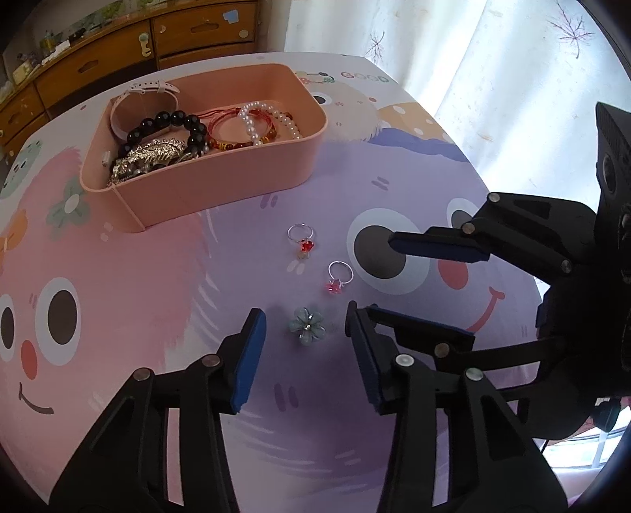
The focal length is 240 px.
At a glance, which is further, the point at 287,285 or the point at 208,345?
the point at 287,285

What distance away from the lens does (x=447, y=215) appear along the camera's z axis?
19.5 centimetres

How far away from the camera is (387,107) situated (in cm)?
26.0

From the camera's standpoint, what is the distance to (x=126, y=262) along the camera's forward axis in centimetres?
13.2

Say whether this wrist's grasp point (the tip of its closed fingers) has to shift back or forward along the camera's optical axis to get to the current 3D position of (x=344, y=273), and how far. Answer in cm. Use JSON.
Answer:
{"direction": "forward", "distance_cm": 2.5}

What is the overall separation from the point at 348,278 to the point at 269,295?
0.169ft

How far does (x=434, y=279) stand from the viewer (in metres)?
0.16

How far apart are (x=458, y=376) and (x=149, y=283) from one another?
0.17 metres

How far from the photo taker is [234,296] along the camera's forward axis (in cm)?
13.8

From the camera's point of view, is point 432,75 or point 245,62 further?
point 245,62

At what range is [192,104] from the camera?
0.19 meters

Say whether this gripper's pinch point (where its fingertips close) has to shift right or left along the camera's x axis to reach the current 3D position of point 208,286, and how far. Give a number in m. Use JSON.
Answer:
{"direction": "left", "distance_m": 0.061}

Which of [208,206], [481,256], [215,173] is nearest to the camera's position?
[481,256]

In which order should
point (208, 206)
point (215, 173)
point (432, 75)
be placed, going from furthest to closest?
point (432, 75) > point (208, 206) > point (215, 173)

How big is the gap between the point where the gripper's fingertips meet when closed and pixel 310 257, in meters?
0.04

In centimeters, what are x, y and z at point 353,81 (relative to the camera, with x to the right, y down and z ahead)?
(6.3, -23.6, 28.1)

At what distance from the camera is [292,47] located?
407 millimetres

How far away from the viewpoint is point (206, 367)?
70 millimetres

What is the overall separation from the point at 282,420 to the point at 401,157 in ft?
0.79

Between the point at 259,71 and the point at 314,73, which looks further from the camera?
the point at 314,73

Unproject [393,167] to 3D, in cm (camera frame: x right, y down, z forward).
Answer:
(7.8, -7.4, 20.8)

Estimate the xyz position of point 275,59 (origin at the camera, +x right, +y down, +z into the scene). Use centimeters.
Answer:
(-5.1, -28.5, 28.4)

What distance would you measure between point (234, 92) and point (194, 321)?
21.2 centimetres

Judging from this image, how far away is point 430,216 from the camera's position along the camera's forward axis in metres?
0.19

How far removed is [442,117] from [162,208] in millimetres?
343

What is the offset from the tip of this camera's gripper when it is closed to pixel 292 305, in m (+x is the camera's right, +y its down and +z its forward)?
(-0.010, -0.001, 0.011)

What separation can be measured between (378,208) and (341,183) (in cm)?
3.5
